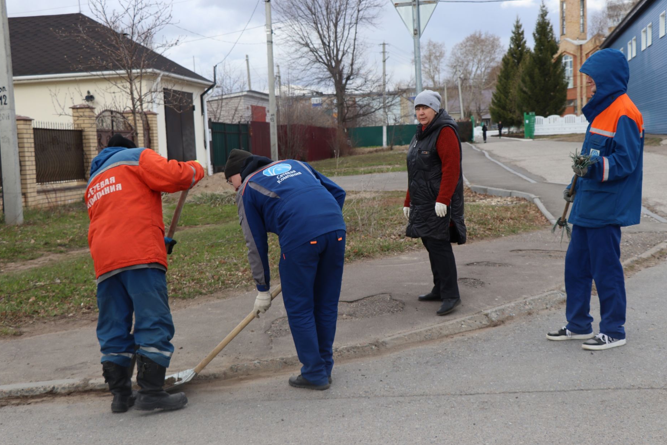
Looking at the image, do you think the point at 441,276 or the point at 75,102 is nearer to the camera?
the point at 441,276

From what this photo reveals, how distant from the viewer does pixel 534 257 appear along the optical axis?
731cm

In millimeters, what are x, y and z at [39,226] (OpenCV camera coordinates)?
(-5819, 83, 11565)

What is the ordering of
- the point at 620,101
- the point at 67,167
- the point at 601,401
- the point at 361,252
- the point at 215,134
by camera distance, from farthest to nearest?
the point at 215,134 → the point at 67,167 → the point at 361,252 → the point at 620,101 → the point at 601,401

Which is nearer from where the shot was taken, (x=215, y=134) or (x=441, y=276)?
(x=441, y=276)

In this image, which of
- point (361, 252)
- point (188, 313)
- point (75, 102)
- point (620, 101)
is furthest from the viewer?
point (75, 102)

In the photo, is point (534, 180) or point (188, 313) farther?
point (534, 180)

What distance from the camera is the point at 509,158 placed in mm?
24454

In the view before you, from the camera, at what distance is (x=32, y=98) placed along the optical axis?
2034 cm

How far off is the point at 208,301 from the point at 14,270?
11.9ft

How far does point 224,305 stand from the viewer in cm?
588

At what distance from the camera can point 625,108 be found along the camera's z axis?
4.00 meters

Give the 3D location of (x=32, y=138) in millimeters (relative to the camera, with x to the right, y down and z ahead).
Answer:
(-6993, -1951, 13606)

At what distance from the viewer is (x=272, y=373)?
4330 millimetres

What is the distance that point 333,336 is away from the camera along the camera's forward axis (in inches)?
153

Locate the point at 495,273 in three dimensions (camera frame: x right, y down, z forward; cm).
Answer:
(182, 58, 656)

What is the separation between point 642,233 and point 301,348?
21.7ft

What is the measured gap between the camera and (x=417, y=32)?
27.6ft

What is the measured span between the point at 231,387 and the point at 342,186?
14233mm

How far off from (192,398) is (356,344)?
135cm

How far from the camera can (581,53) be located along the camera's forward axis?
2348 inches

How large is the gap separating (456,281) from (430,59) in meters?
76.9

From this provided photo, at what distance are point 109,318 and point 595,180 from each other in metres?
3.41
